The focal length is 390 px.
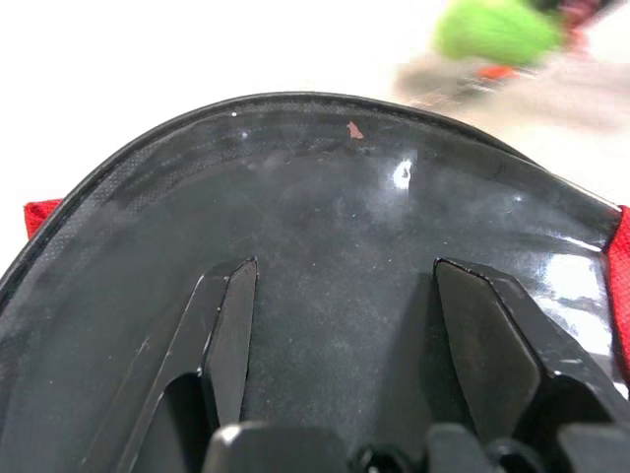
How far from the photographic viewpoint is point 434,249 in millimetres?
117

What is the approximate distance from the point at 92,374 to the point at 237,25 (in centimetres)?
20.1

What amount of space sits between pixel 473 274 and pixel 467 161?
6.0 centimetres

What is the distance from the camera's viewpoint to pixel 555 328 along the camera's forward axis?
0.07 m

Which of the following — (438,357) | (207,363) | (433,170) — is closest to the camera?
(207,363)

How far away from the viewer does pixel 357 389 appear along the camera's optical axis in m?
0.09

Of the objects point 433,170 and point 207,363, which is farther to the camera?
point 433,170

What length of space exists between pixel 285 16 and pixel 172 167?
14.9 cm

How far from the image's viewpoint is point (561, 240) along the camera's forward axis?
0.390 feet

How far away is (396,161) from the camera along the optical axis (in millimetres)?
136

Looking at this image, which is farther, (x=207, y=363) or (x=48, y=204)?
(x=48, y=204)

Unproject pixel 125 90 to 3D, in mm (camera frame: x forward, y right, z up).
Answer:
(182, -90, 70)

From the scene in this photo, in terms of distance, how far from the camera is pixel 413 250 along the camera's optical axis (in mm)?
117

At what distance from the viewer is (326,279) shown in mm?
111

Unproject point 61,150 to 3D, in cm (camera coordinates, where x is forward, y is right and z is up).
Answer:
(15.4, -10.2, 3.6)

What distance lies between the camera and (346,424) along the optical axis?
0.288 ft

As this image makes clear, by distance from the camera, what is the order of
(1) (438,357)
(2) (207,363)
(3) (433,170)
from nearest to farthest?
(2) (207,363)
(1) (438,357)
(3) (433,170)

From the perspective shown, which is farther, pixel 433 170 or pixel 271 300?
pixel 433 170

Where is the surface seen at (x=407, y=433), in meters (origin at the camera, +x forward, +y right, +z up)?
(0.088, 0.021, -0.044)

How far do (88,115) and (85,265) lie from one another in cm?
9.3

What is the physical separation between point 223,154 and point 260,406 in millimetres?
84

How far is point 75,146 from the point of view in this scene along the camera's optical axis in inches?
6.14

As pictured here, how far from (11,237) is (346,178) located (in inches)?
4.31
